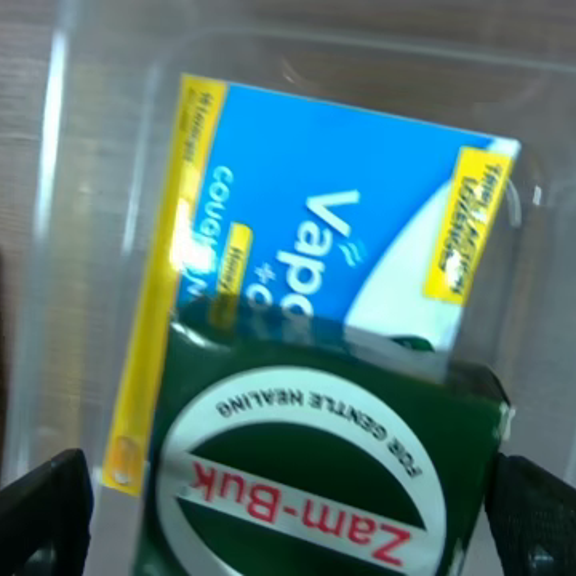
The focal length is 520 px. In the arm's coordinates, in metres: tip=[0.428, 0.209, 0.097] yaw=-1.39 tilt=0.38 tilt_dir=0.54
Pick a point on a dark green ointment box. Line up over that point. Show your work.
Dark green ointment box: at (324, 453)
Where the gripper would land: (302, 474)
Error right in the picture ≈ 0.005 m
Error up in the picture ≈ 0.003 m
Picture right, in the arm's axes = (cos(yaw), sin(yaw)) = (cos(-1.39), sin(-1.39)) = (0.180, -0.984)
Picture up, in the arm's axes = (-sin(yaw), cos(yaw)) = (0.984, 0.180)
Move = error right · picture right + error up · picture up = 0.005 · (0.180, -0.984) + 0.003 · (0.984, 0.180) = (0.004, -0.004) m
Target = tip + move = (0.428, 0.209) + (0.004, -0.004) = (0.432, 0.205) m
Length of the move = √(0.004² + (-0.004)²) = 0.006 m
Lined up before the move (within 0.02 m)? 0.006 < 0.02, so yes
